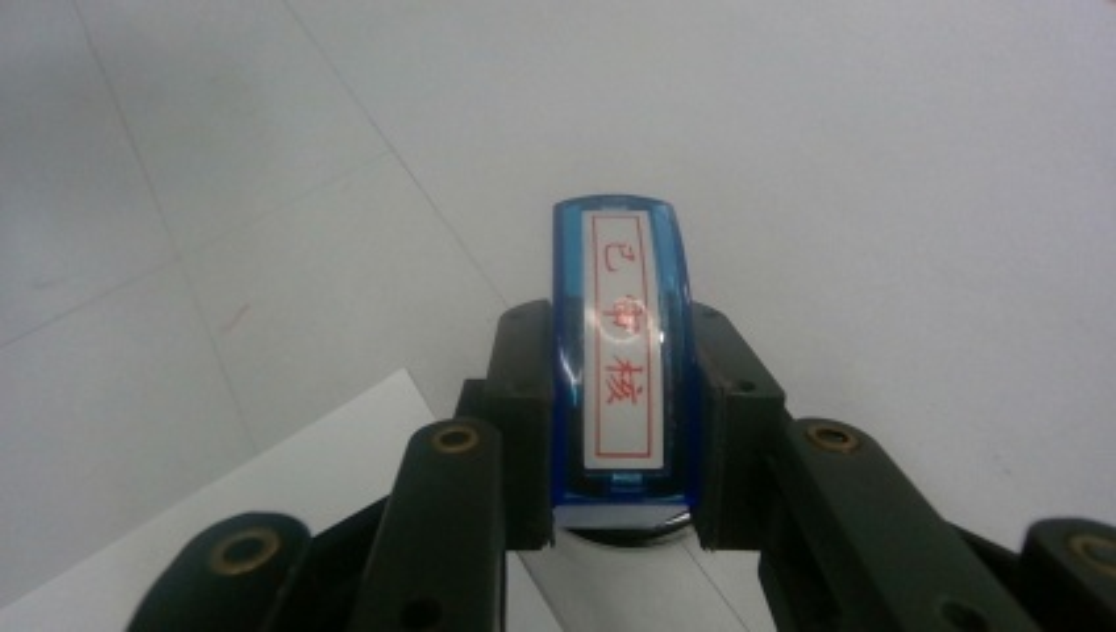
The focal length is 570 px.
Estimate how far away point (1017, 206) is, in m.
0.20
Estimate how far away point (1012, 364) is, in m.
0.18
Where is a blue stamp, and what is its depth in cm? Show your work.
Position in the image: (622, 356)
Opposite edges: (556, 362), (696, 362)
Apparent span = 696 - 556 = 140 px
Real span ≈ 2.1 cm
Distance from the camera = focal length × real span / apparent span = 570 × 2.1 / 140 = 8.6 cm
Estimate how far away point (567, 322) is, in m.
0.09
